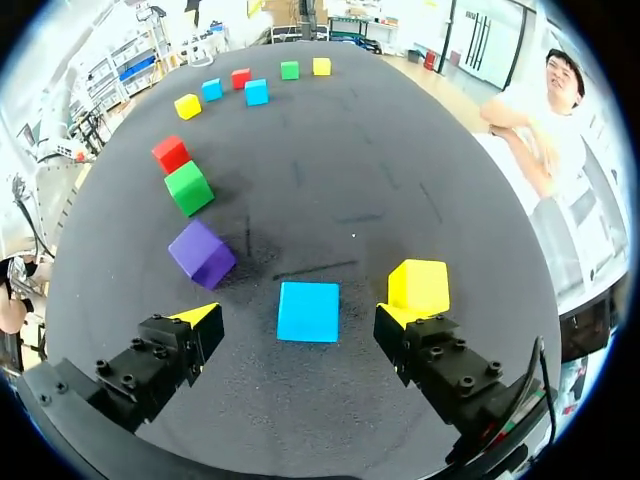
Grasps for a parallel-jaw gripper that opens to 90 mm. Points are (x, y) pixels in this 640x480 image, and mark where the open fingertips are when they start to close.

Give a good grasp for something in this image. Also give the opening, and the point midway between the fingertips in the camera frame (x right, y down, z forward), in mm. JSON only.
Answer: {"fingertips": [[266, 311], [352, 317]], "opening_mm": 52, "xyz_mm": [2, 50, 120]}

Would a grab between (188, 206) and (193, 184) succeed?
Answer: No

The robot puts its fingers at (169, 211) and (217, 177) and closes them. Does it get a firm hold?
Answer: Yes

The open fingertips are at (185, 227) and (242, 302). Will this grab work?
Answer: Yes

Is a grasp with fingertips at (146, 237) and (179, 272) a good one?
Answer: No

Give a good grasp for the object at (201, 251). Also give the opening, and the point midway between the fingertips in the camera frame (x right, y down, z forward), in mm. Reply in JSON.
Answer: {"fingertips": [[185, 300], [241, 229]], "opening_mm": 65, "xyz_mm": [-64, 22, 134]}

